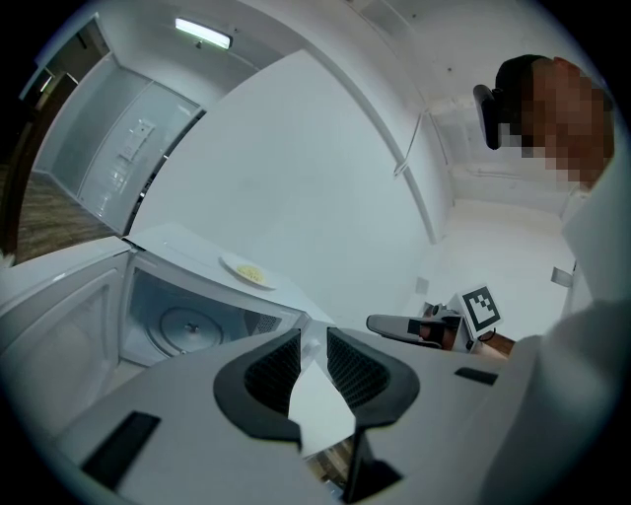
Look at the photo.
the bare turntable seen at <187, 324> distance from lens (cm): 29.4
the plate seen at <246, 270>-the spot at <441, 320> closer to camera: spot at <441, 320>
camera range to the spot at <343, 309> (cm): 99.4
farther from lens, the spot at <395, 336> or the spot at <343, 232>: spot at <343, 232>
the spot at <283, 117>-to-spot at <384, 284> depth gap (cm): 67.8
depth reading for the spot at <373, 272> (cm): 106.7
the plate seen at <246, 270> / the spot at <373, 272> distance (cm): 96.1
